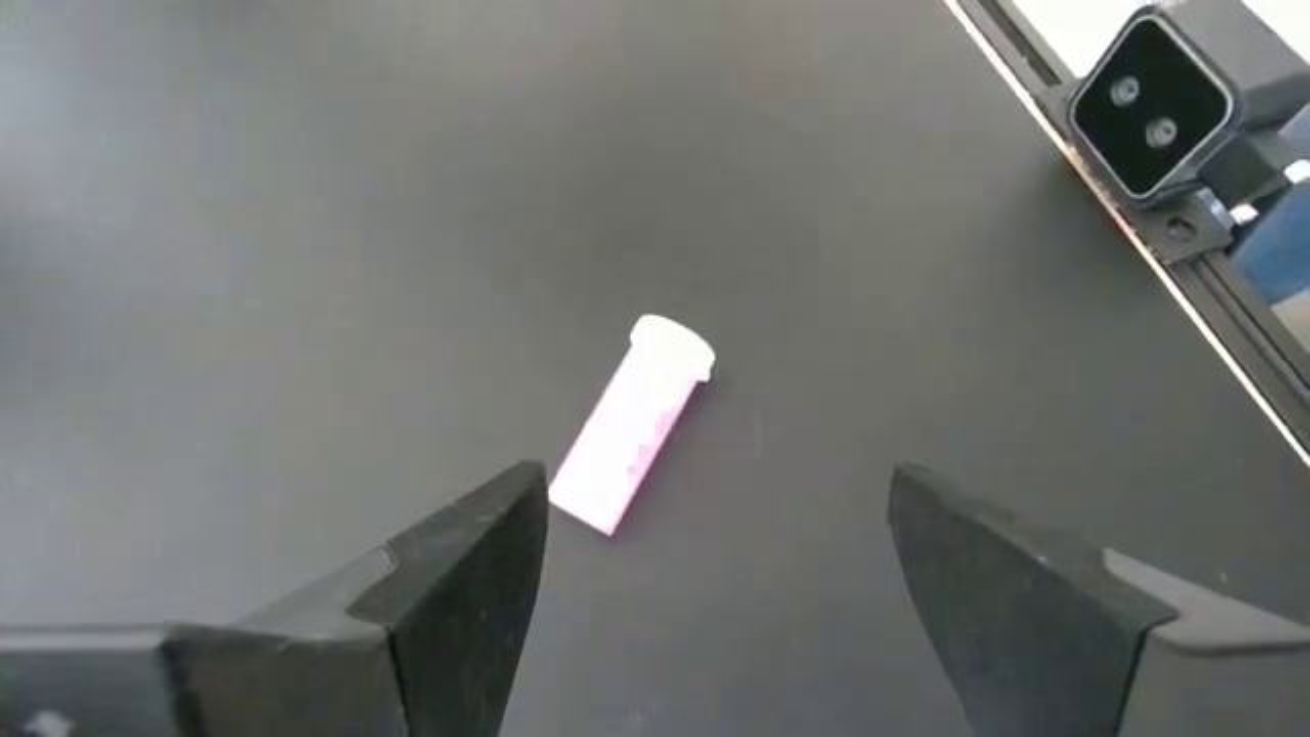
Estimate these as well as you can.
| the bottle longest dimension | 0.064 m |
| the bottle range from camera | 0.193 m |
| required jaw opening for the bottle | 0.023 m |
